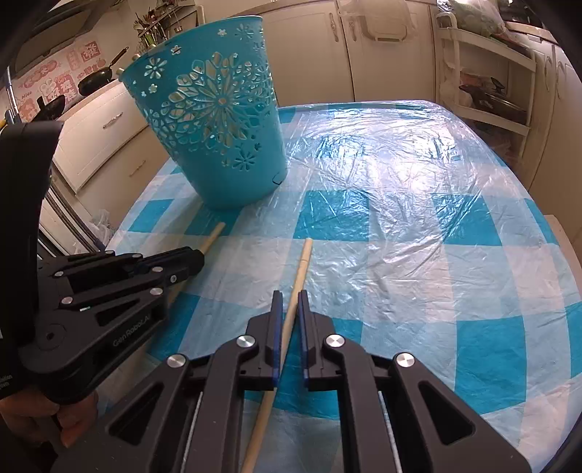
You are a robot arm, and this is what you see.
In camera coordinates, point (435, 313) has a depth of 10.2 centimeters.
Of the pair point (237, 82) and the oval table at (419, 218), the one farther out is the oval table at (419, 218).
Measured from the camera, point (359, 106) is 29.6 centimeters away.
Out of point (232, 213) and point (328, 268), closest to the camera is point (328, 268).
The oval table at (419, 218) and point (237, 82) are 16.2 centimeters apart.
